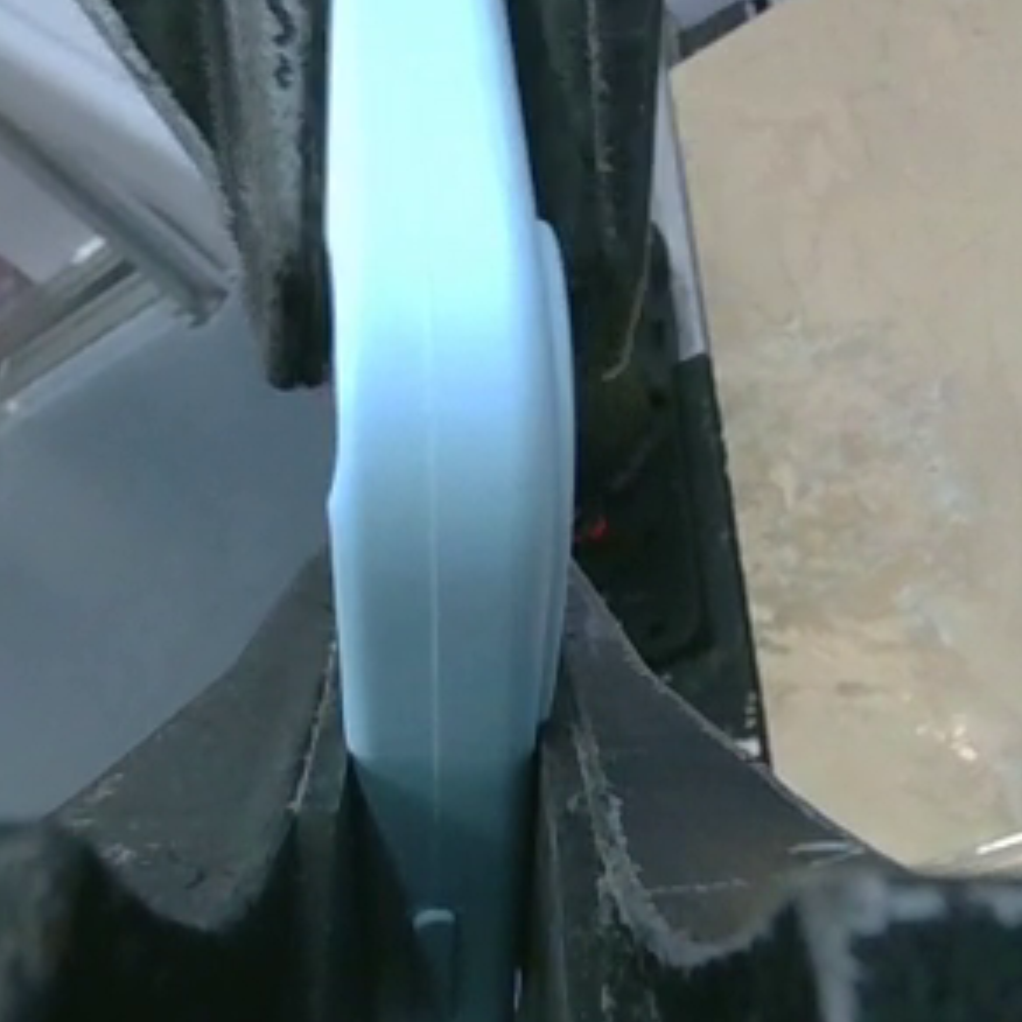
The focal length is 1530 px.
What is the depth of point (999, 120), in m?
0.555
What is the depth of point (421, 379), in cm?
8.2
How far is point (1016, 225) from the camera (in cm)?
52.0
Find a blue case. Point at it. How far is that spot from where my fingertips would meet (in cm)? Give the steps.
Where the fingertips would meet: pixel (442, 651), depth ≈ 14.8 cm
Blue case: pixel (449, 362), depth ≈ 8.2 cm
Ahead = object depth - fingertip depth = 8.2 - 14.8 = -6.6 cm
Right of the fingertips ≈ 0.1 cm
Down from the fingertips ≈ -2.7 cm
Straight-line distance = √(ahead² + right² + down²) = √((-6.6)² + 0.1² + (-2.7)²) = 7.1 cm
